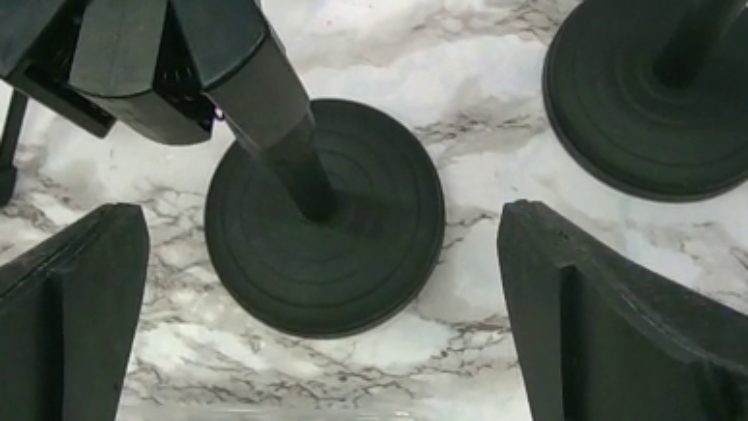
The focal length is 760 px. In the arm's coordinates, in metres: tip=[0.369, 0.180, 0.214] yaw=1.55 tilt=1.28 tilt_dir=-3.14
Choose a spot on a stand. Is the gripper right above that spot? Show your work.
Stand: pixel (667, 78)
Going straight down, the gripper lands at: (387, 347)
Error right in the picture ~ 0.130 m
Error up in the picture ~ 0.109 m
Picture right, in the arm's axes = (cos(yaw), sin(yaw)) = (cos(1.55), sin(1.55)) = (0.021, 1.000)
Picture up, in the arm's axes = (-sin(yaw), cos(yaw)) = (-1.000, 0.021)
Move = error right * picture right + error up * picture up = 0.130 * (0.021, 1.000) + 0.109 * (-1.000, 0.021) = (-0.106, 0.132) m
Target = tip + move = (0.369, 0.180) + (-0.106, 0.132) = (0.263, 0.312) m
Distance to move = sqrt((-0.106)**2 + 0.132**2) = 0.169 m
Lined up (within 0.02 m)? 0.169 >= 0.02, so no
